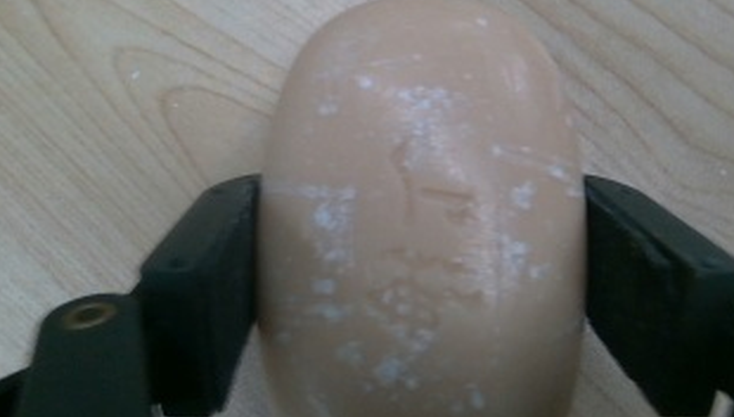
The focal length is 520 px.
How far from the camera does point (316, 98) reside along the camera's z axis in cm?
7.8

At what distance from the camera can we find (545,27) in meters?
0.111

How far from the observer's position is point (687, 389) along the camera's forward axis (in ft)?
0.227

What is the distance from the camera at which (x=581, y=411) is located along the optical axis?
0.340ft

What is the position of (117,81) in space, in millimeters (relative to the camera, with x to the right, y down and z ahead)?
(-56, -28, 115)

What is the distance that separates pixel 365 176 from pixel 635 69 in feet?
0.240

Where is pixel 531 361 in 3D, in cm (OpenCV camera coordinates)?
(2.3, 2.1, 7.2)

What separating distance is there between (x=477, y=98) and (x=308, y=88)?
0.084 feet

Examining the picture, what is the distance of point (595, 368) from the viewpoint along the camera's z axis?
104mm

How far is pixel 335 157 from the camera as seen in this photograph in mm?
75

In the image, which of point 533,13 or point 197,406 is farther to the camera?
point 533,13

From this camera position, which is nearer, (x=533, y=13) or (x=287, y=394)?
(x=287, y=394)

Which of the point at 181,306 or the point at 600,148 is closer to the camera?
the point at 181,306

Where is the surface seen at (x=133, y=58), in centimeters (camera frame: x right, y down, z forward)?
(-5.2, -3.4, 11.5)

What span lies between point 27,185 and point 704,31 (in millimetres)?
152

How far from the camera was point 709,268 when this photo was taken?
63mm

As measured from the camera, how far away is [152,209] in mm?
112

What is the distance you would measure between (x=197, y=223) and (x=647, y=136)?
0.301 feet

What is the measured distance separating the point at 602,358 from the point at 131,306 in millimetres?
88

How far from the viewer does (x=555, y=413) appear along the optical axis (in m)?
0.077
